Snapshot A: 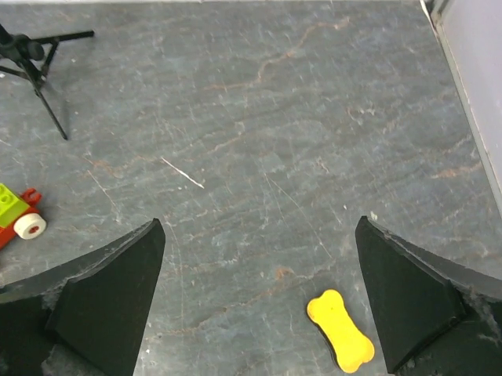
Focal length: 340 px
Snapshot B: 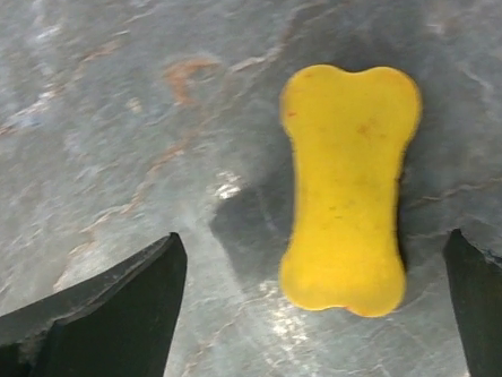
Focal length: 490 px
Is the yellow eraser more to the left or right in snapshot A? Right
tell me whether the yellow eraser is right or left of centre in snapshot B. Right
